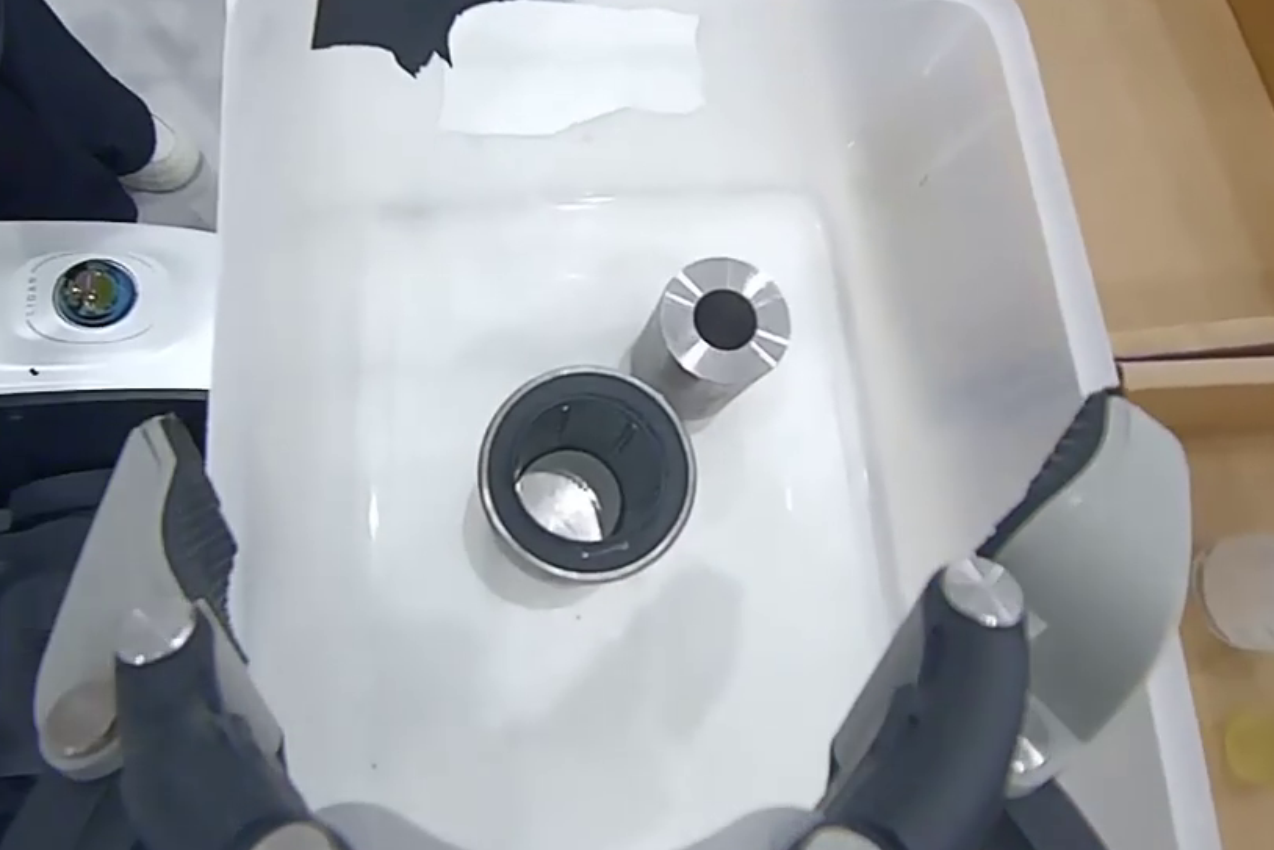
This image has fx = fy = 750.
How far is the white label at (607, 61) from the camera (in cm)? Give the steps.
Physical size ≈ 7.1 cm
Edges: (445, 76), (699, 53)
Size in pixels = √((699 - 445)² + (76 - 53)²) = 255 px
Depth = focal length × physical size / size in pixels = 750 × 7.1 / 255 = 20.9 cm
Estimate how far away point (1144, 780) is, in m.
0.148
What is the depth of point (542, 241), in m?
0.265
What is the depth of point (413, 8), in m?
0.184
